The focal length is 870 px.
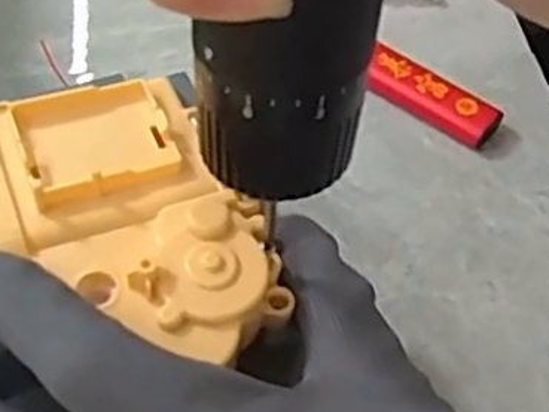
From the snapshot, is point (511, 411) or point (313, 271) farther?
point (511, 411)

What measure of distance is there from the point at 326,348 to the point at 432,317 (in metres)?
0.08

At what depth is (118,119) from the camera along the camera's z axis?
0.797 ft

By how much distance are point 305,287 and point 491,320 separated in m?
0.09

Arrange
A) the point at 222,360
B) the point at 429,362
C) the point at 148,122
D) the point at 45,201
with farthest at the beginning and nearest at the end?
the point at 429,362
the point at 148,122
the point at 45,201
the point at 222,360

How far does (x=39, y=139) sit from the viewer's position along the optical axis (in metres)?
0.24

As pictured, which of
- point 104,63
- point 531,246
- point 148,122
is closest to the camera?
point 148,122

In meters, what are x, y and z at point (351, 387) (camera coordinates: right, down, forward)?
(0.018, 0.042, 0.199)

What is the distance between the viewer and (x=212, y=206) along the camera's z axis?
21.3 cm

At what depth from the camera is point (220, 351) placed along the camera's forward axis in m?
0.20

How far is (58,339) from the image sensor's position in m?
0.18

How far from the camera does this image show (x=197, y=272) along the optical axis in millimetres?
204

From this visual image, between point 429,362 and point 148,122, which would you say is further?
point 429,362

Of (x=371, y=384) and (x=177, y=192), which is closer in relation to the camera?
(x=371, y=384)

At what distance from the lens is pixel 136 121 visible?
24.3cm

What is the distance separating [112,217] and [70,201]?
0.01 m

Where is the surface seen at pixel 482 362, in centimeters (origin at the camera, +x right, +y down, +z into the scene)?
(6.4, 4.8, 27.1)

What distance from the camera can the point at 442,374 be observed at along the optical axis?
26.8 cm

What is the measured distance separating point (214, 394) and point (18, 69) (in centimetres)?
19.6

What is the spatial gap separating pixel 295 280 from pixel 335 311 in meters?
0.01

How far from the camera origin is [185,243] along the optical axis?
0.688ft

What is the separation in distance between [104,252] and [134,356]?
0.144 feet

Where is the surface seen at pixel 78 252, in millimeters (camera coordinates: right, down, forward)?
(-50, 12, 219)
